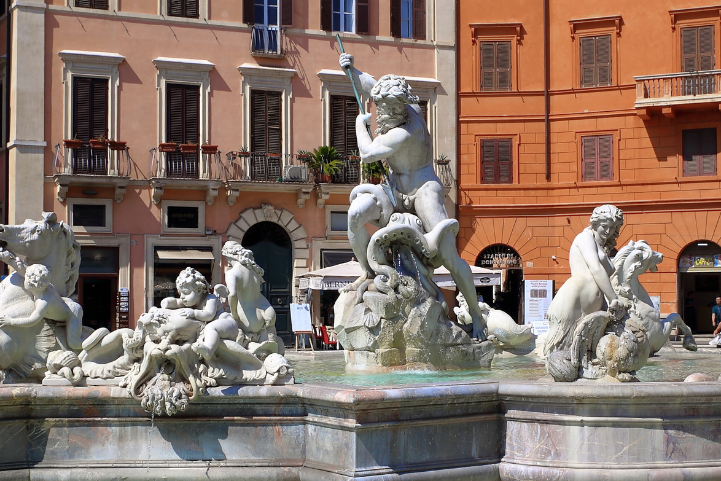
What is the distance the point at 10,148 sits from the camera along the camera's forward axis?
2650 cm

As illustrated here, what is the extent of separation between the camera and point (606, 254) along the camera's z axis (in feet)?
26.3

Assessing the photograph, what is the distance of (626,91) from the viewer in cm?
2944

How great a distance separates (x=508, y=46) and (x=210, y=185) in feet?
32.2

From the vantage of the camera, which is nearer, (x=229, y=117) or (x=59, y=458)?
(x=59, y=458)

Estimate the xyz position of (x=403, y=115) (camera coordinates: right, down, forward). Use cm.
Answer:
(33, -96, 799)

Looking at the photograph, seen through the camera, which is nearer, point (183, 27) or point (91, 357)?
point (91, 357)

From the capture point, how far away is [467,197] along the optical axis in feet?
99.6

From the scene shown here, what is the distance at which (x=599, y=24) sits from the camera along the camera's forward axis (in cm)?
2973

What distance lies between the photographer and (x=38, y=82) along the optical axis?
2646 cm

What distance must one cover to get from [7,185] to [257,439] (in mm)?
22838

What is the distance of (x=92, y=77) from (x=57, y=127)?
5.23 ft

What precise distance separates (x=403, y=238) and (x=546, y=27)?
78.8 feet

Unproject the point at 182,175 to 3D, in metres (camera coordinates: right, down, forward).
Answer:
(-4.71, -1.70, 27.50)

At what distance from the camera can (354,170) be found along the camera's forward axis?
29.3 metres

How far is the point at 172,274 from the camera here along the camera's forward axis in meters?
27.6

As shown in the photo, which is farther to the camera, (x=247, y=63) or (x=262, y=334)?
(x=247, y=63)

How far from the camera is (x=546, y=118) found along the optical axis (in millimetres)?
30188

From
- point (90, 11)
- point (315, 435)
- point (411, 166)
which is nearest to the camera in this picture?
point (315, 435)

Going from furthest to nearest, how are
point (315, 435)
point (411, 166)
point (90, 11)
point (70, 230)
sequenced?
1. point (90, 11)
2. point (411, 166)
3. point (70, 230)
4. point (315, 435)

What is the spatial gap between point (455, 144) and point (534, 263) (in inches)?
166

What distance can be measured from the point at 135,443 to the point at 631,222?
83.7 feet

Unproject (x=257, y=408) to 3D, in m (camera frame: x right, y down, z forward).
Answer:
(-0.55, 0.89, 5.48)
